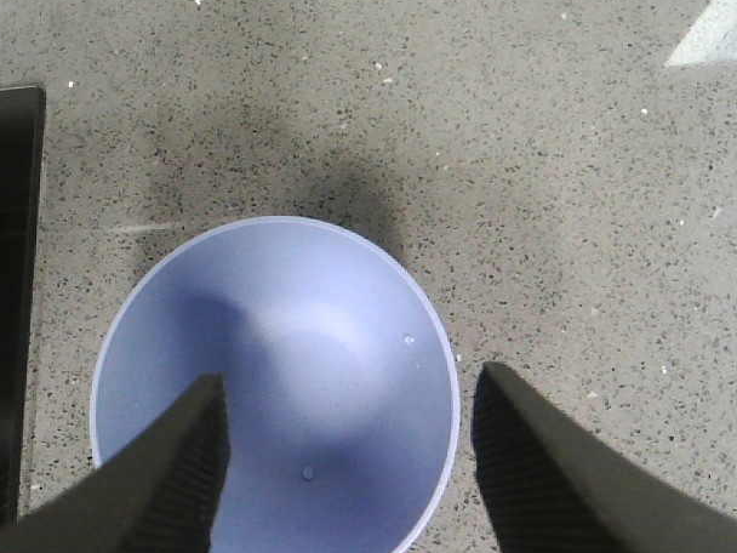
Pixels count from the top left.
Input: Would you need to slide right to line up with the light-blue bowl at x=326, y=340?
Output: no
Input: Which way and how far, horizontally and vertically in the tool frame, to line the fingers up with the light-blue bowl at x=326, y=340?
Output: left 0.012 meters, down 0.075 meters
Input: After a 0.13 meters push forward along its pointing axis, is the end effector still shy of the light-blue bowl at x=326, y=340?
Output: yes
